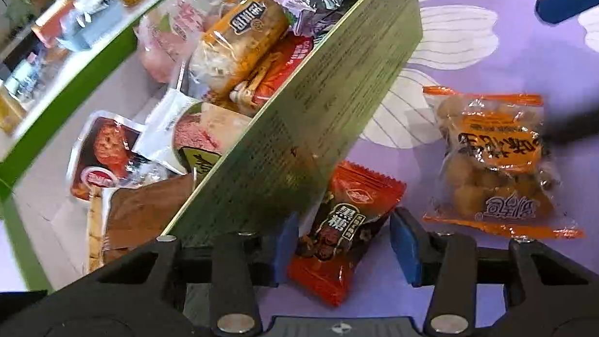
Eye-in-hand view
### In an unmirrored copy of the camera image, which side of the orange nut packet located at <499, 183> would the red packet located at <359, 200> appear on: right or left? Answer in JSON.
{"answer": "left"}

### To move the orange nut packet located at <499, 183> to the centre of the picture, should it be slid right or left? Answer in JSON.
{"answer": "left"}

